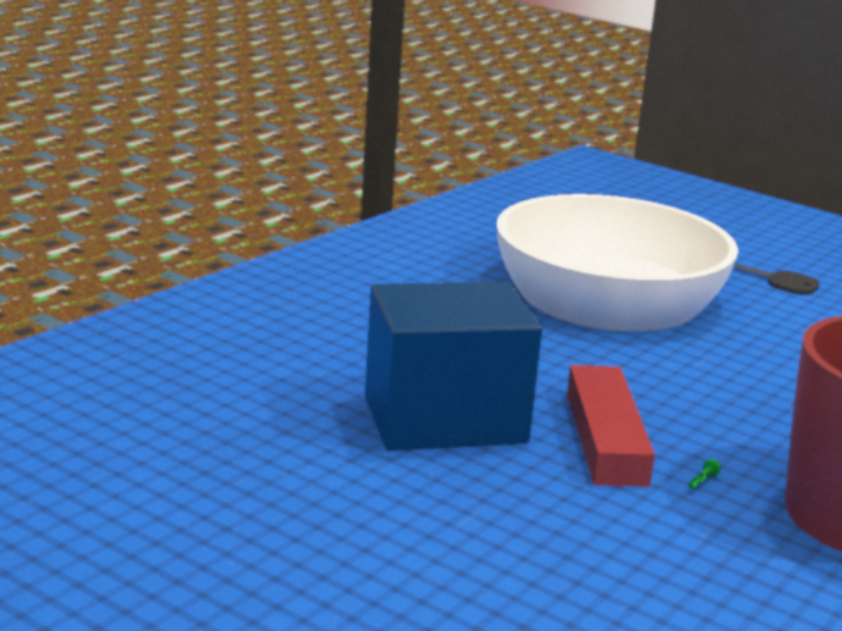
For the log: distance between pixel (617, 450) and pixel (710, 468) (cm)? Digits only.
4.1
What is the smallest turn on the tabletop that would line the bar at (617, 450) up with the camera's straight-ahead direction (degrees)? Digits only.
4
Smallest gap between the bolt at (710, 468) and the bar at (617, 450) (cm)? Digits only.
1.4
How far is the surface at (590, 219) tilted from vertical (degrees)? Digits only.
19
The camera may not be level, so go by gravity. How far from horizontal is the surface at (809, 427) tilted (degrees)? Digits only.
86
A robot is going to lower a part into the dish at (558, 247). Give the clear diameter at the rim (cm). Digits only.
11.6
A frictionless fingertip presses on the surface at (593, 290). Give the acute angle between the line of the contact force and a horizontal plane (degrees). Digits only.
15
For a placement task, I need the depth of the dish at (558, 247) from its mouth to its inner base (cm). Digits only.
2.9
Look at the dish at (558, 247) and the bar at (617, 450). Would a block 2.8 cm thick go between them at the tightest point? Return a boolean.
True
